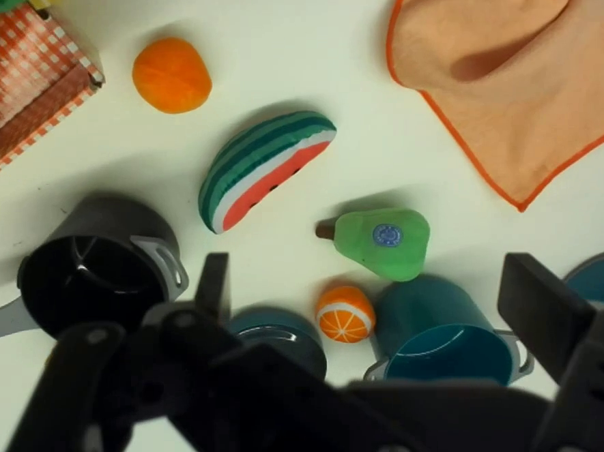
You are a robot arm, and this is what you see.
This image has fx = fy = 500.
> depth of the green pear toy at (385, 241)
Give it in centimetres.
Depth: 41.5cm.
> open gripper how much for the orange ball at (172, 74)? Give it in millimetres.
I'd put it at 52mm.
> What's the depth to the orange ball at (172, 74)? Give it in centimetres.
I'd say 35.5cm.
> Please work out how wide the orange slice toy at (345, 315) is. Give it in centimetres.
Around 5.4cm, I'd say.
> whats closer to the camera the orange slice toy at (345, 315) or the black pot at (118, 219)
Closer: the black pot
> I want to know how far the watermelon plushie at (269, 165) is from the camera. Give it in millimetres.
It's 383mm away.
